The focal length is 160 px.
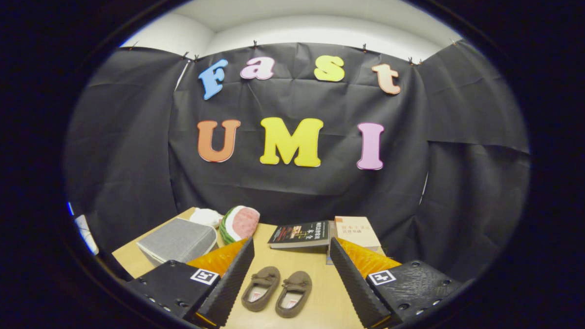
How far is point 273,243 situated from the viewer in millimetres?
573

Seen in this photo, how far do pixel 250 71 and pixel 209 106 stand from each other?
0.394 meters

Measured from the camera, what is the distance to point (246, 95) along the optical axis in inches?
34.35

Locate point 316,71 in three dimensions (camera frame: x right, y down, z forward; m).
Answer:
(0.139, -0.661, 0.801)

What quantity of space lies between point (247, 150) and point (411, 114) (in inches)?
41.62

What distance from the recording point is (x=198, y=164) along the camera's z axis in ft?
3.159

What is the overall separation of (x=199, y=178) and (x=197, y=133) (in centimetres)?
36.5

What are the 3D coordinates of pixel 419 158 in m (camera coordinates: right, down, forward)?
(0.766, -0.048, 0.728)

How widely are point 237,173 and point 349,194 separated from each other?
68.5cm

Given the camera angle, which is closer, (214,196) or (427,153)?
(427,153)

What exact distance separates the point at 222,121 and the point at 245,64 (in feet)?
1.660

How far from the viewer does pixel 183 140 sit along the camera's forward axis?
0.936 meters

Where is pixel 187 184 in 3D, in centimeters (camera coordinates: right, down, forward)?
(-80.3, 16.4, 99.7)

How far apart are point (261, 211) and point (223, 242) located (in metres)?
0.373

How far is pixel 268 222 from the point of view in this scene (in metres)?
0.940

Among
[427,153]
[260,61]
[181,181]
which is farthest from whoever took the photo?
[181,181]

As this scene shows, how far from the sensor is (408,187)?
30.14 inches

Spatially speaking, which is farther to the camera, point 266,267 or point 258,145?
point 258,145

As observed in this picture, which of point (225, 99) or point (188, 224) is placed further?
point (225, 99)

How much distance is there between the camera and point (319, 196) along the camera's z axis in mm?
868

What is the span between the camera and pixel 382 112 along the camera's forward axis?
76.5 cm

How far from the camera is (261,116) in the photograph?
0.878 metres

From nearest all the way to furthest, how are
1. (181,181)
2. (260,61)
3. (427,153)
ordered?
(427,153) < (260,61) < (181,181)
